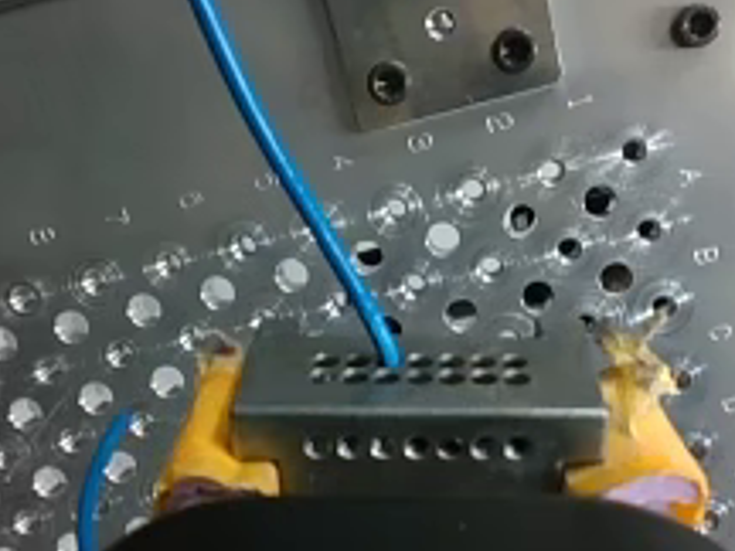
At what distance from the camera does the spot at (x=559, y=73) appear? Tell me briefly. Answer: The distance from the camera to the spot at (x=559, y=73) is 264 millimeters.
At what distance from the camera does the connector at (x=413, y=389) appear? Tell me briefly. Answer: The distance from the camera to the connector at (x=413, y=389) is 128 millimeters.
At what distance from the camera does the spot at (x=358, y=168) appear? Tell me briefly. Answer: The distance from the camera to the spot at (x=358, y=168) is 276 millimeters.
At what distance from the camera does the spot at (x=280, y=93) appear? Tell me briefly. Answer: The distance from the camera to the spot at (x=280, y=93) is 275 millimeters.
